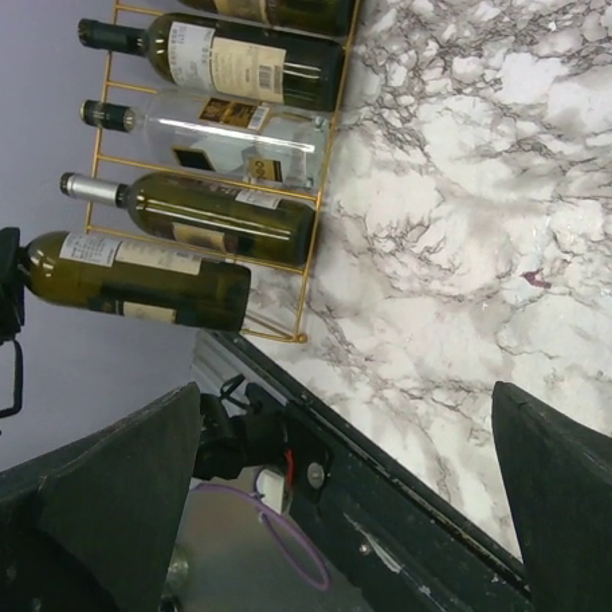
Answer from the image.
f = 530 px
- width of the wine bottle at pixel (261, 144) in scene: 7.9 centimetres.
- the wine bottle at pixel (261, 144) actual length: 27.7 centimetres.
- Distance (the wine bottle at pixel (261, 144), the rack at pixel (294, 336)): 22.0 centimetres.
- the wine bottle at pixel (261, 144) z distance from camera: 56.3 centimetres.
